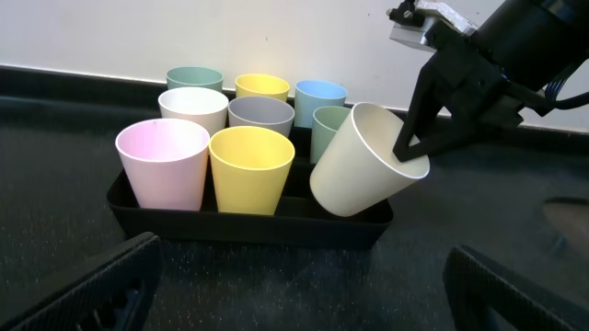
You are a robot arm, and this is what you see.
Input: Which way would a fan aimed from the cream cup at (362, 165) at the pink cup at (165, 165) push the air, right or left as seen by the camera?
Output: left
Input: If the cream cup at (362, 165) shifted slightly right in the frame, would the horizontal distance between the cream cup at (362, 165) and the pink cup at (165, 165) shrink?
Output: no
